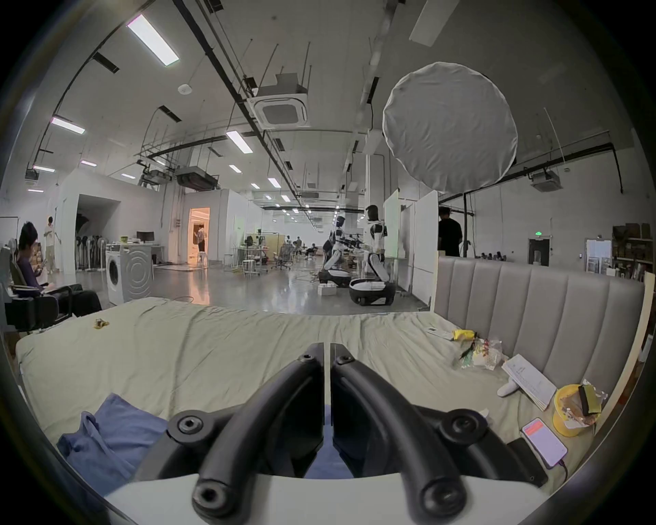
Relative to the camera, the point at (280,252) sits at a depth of 22.0 ft.
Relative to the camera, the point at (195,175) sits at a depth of 17.1 ft.
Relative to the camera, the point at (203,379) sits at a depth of 1.3 ft.
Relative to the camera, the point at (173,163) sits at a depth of 16.5 ft.
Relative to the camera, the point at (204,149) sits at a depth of 18.1 ft.
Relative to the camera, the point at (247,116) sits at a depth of 10.2 ft.
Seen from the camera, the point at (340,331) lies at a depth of 2.8 ft.
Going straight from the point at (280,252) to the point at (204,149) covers 16.5 ft.
